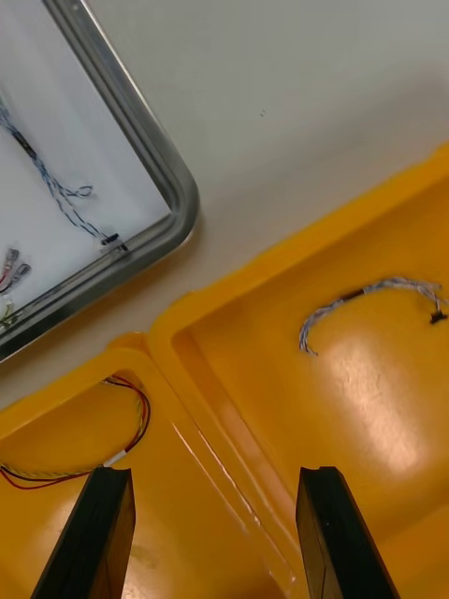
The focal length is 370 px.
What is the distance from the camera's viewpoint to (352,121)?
0.289 meters

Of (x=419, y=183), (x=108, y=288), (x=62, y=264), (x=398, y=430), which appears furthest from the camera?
(x=398, y=430)

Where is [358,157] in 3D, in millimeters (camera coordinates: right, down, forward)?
(114, -114, 295)

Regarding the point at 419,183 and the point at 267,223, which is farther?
the point at 267,223

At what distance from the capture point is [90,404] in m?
0.318

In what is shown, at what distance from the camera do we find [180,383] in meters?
0.252

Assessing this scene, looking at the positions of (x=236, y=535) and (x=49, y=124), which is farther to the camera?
(x=236, y=535)

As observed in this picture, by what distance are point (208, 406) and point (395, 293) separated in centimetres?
18.7

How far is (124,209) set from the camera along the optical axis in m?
0.289

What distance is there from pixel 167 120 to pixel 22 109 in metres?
0.107

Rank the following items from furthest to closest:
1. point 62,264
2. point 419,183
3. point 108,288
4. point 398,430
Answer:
point 398,430, point 62,264, point 108,288, point 419,183

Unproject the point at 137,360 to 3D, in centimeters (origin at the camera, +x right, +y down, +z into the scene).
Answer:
(-5.3, 4.1, 24.6)

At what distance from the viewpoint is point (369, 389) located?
0.332 metres

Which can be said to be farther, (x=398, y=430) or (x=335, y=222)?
(x=398, y=430)

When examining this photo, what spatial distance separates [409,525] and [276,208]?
1.112 feet

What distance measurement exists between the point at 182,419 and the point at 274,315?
0.115 meters

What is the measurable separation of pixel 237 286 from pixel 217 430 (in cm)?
10.4

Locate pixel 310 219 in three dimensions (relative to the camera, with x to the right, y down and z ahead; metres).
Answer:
(0.076, -0.065, 0.302)

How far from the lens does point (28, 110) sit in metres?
0.271

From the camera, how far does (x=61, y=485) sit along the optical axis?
33.1 centimetres

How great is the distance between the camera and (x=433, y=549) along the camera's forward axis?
355 millimetres

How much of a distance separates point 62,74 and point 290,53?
17.1cm

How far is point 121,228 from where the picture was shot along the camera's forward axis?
29.2cm
